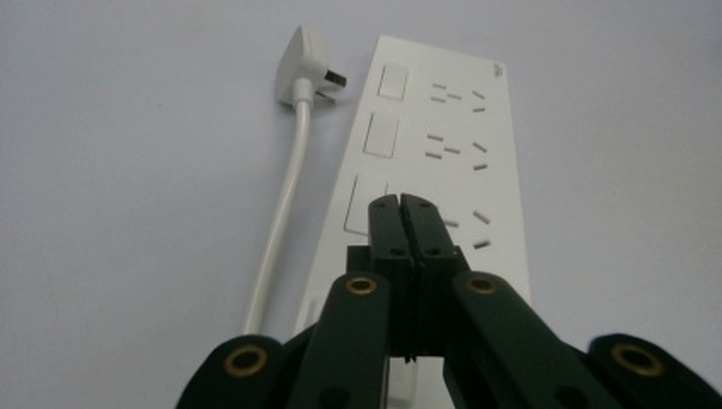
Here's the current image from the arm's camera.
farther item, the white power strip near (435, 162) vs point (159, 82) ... point (159, 82)
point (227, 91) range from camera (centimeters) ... 21.9
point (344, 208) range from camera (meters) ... 0.151
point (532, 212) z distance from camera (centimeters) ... 19.6
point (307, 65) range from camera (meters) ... 0.194
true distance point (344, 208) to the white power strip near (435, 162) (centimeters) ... 5.2
